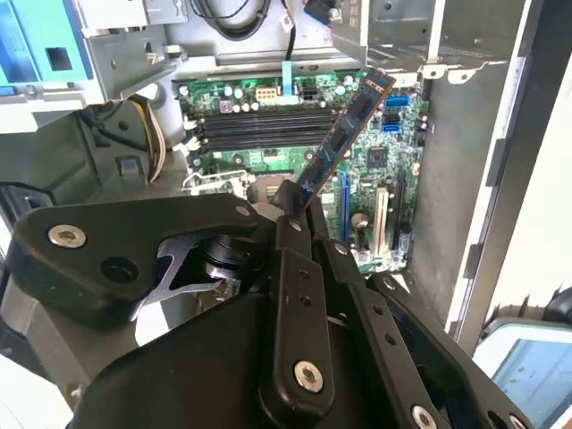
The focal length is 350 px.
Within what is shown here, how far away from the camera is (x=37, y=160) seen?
28.1 cm

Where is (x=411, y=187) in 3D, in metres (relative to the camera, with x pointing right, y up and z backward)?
(0.140, 0.030, -0.393)

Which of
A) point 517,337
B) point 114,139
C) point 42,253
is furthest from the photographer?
point 517,337

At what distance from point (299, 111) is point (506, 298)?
40.1 cm

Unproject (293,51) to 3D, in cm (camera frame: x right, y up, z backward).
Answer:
(0.8, 15.5, -33.6)

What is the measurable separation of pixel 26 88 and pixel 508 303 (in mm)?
591

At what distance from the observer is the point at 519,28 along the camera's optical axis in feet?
0.607

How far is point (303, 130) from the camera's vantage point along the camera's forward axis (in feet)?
1.158

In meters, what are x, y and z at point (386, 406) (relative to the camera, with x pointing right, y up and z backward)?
(0.019, -0.036, -0.065)

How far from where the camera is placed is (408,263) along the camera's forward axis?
44.3cm

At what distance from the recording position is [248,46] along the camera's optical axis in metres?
0.333

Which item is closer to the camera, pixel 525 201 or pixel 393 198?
pixel 525 201

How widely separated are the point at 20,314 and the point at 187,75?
0.314 m

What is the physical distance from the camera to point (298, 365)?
0.064 m

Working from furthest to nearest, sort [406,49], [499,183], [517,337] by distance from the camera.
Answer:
1. [517,337]
2. [406,49]
3. [499,183]

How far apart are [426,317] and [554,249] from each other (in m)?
0.472

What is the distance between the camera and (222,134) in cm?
35.4

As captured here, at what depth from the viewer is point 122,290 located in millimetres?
66

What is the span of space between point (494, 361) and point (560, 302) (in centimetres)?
12.6

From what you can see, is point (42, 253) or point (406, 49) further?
point (406, 49)

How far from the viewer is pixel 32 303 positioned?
0.066 m

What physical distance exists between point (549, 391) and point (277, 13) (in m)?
0.672

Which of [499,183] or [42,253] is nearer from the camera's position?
[42,253]
